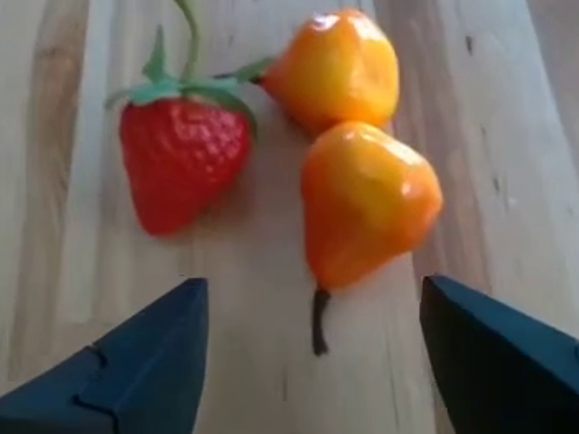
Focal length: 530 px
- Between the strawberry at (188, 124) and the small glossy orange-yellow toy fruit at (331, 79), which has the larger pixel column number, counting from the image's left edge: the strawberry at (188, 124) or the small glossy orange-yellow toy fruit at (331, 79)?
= the small glossy orange-yellow toy fruit
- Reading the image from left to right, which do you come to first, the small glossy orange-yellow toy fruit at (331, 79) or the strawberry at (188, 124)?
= the strawberry
